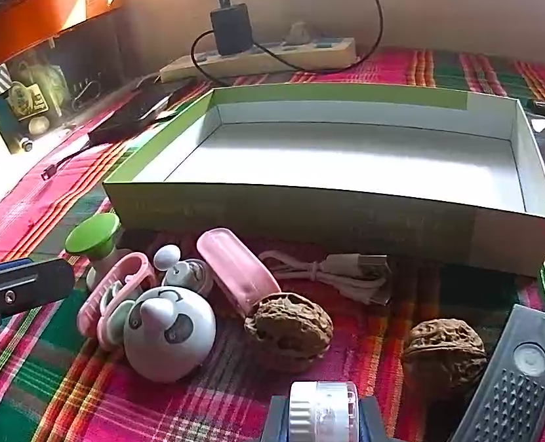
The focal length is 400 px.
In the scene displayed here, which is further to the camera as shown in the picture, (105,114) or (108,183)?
(105,114)

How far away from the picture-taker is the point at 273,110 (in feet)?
1.059

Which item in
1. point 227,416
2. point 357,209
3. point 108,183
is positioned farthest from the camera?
point 108,183

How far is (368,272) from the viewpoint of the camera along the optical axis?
0.164m

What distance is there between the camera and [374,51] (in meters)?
0.513

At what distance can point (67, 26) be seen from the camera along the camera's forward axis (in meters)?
0.468

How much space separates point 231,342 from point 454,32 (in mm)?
524

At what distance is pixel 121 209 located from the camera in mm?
238

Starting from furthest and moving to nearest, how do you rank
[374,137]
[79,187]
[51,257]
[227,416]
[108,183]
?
[79,187] → [374,137] → [51,257] → [108,183] → [227,416]

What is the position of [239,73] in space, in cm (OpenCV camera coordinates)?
(-4.5, -19.0, 49.3)

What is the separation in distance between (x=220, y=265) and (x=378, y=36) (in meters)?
0.490

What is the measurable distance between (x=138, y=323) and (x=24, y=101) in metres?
0.566

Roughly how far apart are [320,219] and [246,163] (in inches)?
4.30

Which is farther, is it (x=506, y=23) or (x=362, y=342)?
(x=506, y=23)

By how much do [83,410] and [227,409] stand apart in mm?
67

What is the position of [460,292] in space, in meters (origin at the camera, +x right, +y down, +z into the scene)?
(0.081, 0.029, 0.159)

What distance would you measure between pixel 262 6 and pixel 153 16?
0.619 ft

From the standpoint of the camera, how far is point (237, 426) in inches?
5.15

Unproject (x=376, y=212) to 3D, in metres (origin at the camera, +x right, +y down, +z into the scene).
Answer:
(0.045, -0.004, 0.172)

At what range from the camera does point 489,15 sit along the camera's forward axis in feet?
1.462

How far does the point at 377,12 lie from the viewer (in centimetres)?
50.5

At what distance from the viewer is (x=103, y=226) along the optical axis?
0.655 feet

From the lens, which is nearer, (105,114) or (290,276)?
(290,276)
